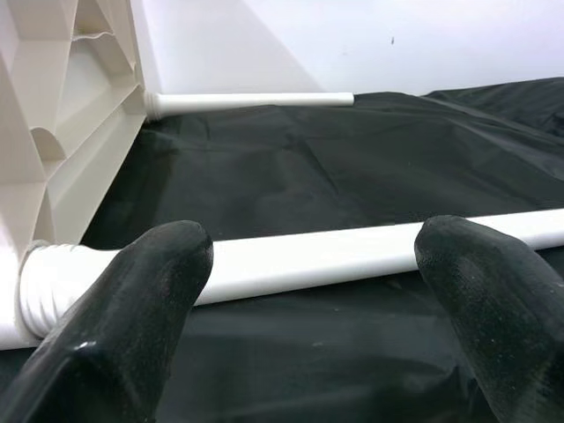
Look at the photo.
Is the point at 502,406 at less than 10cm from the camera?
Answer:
Yes
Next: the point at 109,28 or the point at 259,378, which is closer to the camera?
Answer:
Going with the point at 259,378.
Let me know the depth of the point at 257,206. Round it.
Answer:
Its depth is about 30cm.
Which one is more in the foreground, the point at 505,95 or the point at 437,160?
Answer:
The point at 437,160 is closest.
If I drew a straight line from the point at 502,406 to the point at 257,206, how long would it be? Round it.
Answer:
Looks like 25cm.
